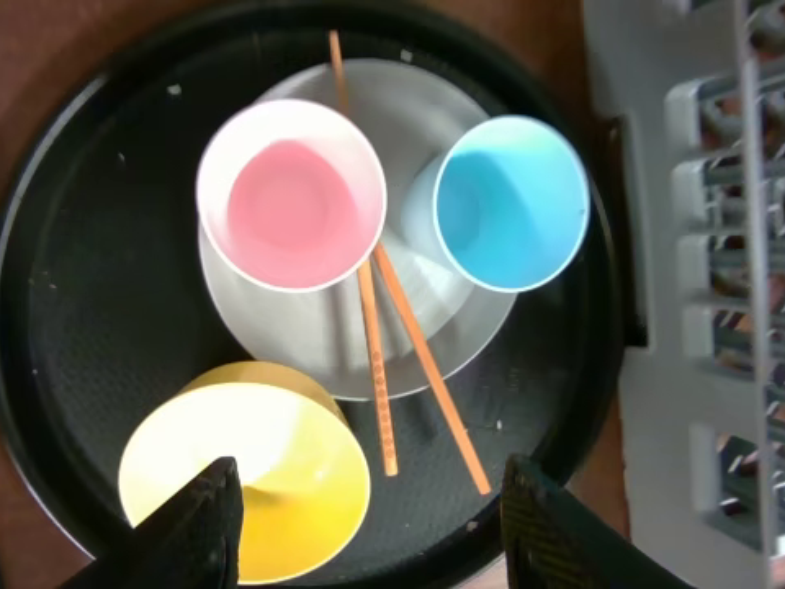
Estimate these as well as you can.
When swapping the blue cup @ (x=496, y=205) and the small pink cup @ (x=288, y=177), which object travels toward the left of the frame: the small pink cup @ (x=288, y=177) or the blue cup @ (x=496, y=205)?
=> the blue cup
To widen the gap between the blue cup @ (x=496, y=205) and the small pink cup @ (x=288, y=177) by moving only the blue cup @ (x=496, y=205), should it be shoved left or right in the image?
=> right
